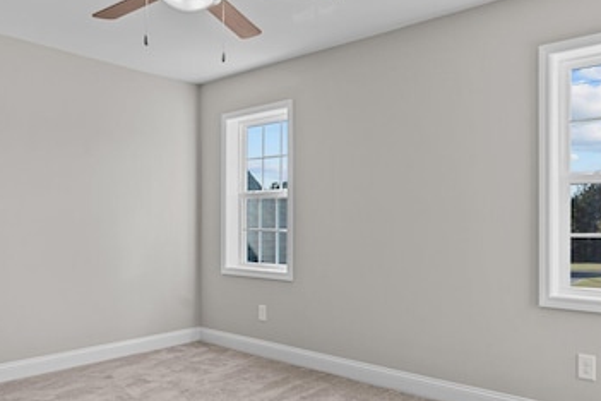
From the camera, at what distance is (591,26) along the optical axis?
2.85 m

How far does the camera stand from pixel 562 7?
9.75ft

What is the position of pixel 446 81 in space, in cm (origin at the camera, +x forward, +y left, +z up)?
(347, -97, 78)

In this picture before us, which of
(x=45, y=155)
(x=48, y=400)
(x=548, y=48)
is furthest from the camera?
(x=45, y=155)

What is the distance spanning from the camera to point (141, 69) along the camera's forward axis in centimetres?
497

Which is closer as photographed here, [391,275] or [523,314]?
[523,314]

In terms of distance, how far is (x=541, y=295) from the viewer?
9.62 feet

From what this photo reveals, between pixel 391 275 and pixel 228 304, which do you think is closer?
pixel 391 275

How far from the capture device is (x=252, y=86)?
4.93 m

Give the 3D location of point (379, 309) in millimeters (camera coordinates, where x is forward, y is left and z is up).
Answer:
(3812, -586, -801)

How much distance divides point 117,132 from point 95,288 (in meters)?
1.36

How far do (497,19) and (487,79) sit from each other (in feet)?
1.19

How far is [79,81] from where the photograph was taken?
460 centimetres

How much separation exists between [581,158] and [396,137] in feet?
4.09

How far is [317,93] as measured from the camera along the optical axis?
4.33 meters

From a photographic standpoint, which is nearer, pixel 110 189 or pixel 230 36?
pixel 230 36

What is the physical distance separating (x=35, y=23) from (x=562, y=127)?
3551 mm

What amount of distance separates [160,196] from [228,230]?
71cm

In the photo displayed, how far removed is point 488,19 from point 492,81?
390 millimetres

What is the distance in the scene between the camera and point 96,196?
4.68 m

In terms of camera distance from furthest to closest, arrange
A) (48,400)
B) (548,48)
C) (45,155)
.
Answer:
(45,155) → (48,400) → (548,48)

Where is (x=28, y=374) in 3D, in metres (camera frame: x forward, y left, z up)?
(4.16, 2.05, -1.33)

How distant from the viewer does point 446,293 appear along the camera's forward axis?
3.41 meters
